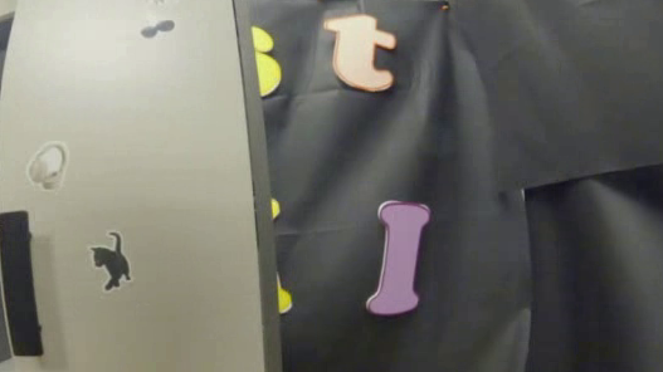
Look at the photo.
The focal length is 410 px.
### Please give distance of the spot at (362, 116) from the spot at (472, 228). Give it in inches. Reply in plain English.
Measured point to point, the spot at (362, 116) and the spot at (472, 228) are 16.3 inches apart.

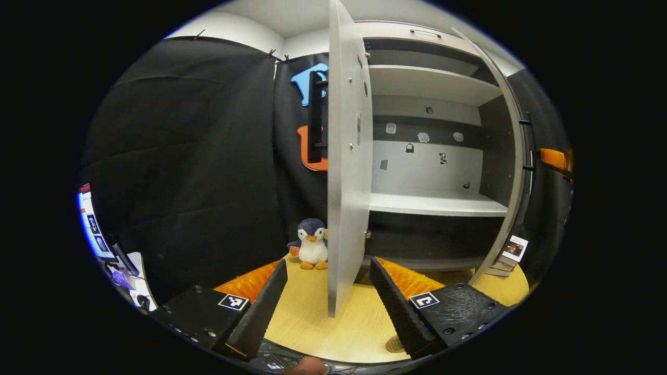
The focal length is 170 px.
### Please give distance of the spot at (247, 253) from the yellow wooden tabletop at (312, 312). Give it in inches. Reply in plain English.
Measured point to point, the spot at (247, 253) and the yellow wooden tabletop at (312, 312) are 22.5 inches apart.

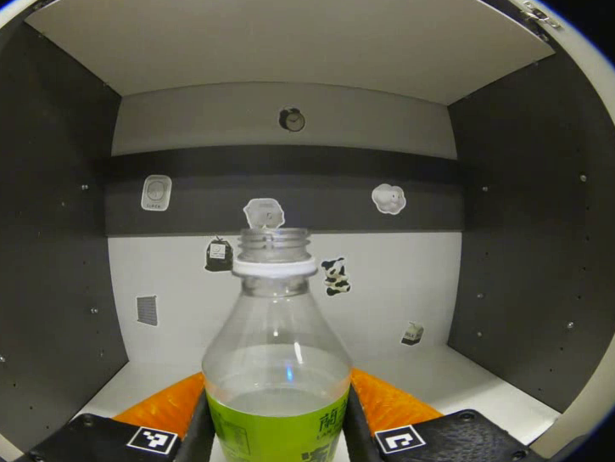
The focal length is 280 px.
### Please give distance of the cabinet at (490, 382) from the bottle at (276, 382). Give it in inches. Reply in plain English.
Measured point to point, the cabinet at (490, 382) and the bottle at (276, 382) are 12.3 inches apart.

